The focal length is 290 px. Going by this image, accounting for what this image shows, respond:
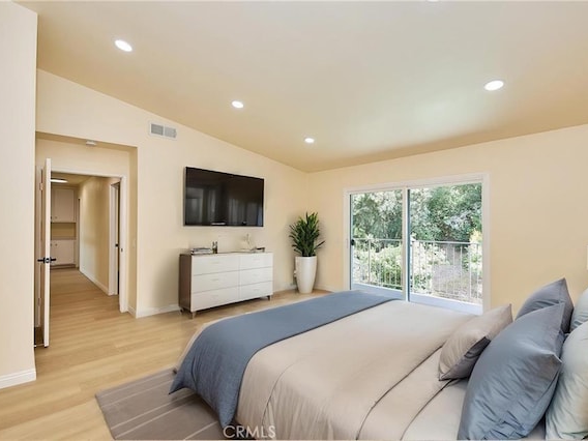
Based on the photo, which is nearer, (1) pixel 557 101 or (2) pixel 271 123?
(1) pixel 557 101

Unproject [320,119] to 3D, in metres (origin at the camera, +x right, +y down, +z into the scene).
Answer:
(0.34, -1.29, 3.74)

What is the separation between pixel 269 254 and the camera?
508 centimetres

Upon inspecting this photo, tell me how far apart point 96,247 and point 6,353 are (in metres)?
4.59

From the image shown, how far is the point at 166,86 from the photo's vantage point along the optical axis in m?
3.46

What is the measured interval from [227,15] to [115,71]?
1808 mm

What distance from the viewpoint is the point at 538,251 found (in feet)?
11.2

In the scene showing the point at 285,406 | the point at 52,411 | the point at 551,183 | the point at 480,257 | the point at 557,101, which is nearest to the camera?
the point at 285,406

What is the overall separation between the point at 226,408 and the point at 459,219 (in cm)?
389

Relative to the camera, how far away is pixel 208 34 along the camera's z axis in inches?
99.2

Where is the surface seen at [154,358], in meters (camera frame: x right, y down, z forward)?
(-1.36, 1.35, 2.90)

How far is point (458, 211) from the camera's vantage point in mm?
4181

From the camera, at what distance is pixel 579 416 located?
980 millimetres

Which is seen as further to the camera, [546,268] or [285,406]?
[546,268]

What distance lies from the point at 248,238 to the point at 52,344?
2.86 metres

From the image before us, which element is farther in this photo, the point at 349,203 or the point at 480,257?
the point at 349,203

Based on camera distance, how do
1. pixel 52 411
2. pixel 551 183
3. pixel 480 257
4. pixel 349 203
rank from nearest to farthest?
1. pixel 52 411
2. pixel 551 183
3. pixel 480 257
4. pixel 349 203

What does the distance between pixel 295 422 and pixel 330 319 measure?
948mm

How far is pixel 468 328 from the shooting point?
1.50 m

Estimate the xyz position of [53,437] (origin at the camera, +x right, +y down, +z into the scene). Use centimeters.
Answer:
(-147, 133, 184)

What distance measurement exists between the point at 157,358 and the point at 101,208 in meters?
4.62

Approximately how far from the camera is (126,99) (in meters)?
3.95

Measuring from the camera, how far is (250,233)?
17.4ft
